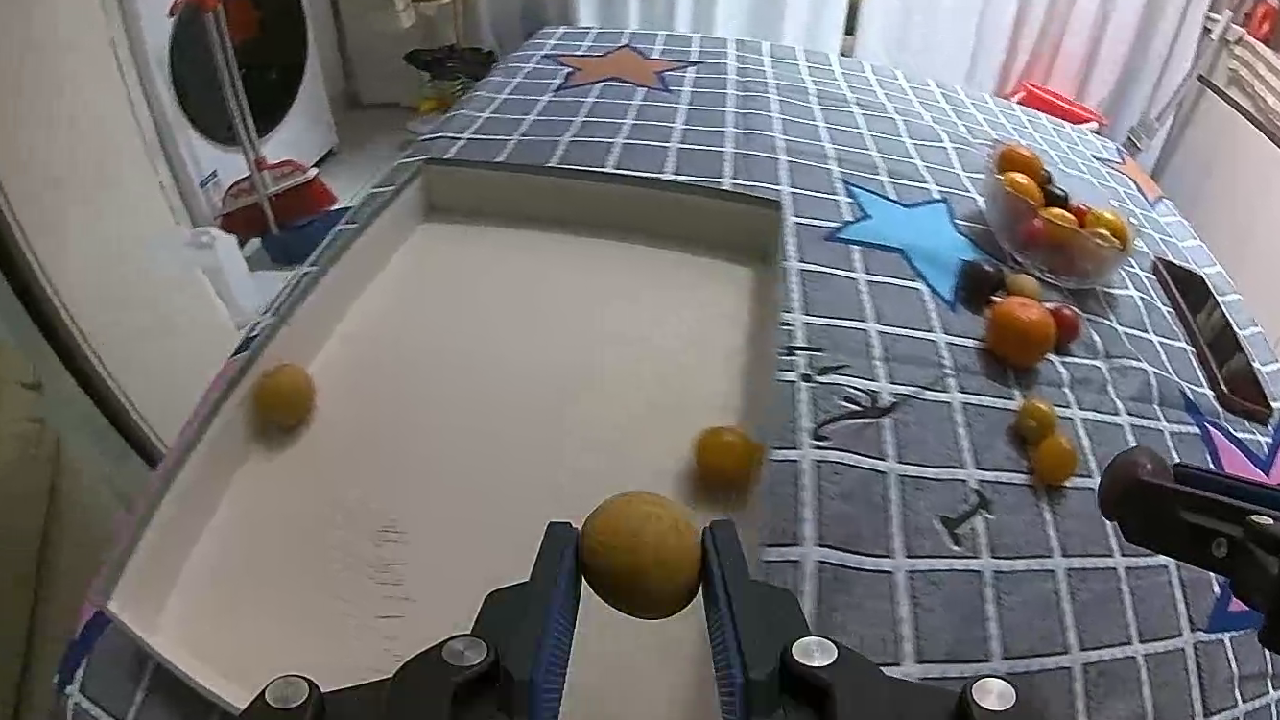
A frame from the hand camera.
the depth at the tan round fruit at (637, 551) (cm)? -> 10.7 centimetres.
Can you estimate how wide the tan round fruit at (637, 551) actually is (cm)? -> 2.3 centimetres.
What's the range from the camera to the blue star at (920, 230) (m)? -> 0.345 metres.
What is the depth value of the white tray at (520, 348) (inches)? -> 10.3 inches.
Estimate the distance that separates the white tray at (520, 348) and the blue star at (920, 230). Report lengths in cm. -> 26.3 centimetres.
